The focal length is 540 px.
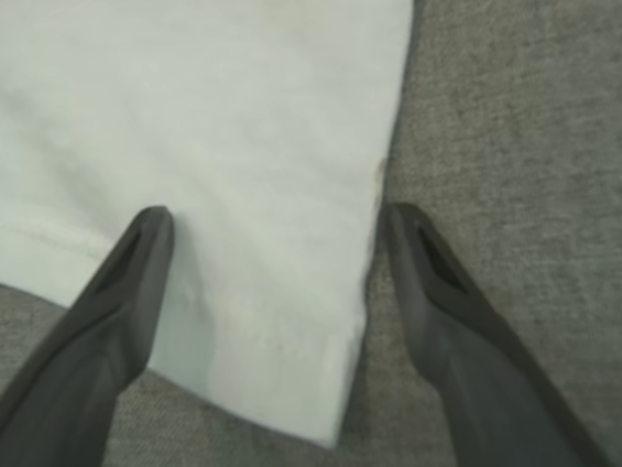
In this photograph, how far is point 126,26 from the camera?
0.419 feet

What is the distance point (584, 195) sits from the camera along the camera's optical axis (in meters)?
0.091

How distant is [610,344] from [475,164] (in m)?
0.035

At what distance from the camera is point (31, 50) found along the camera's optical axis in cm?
13.6

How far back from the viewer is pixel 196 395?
0.371 ft

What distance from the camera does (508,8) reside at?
0.329 ft

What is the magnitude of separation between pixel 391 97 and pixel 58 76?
0.290 ft

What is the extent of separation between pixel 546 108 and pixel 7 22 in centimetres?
13.9

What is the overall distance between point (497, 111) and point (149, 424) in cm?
9.4

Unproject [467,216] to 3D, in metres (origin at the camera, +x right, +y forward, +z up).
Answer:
(0.027, 0.097, 0.003)

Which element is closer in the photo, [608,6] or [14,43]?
[608,6]

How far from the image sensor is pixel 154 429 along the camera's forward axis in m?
0.116

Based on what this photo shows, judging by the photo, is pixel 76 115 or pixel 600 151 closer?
pixel 600 151

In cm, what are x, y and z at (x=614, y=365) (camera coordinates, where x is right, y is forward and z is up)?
(4.4, 8.5, -1.9)

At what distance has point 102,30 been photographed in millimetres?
130

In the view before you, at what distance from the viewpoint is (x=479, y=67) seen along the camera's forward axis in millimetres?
101

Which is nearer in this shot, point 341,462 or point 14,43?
point 341,462

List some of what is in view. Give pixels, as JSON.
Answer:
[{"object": "white sleeve", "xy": [171, 71]}]
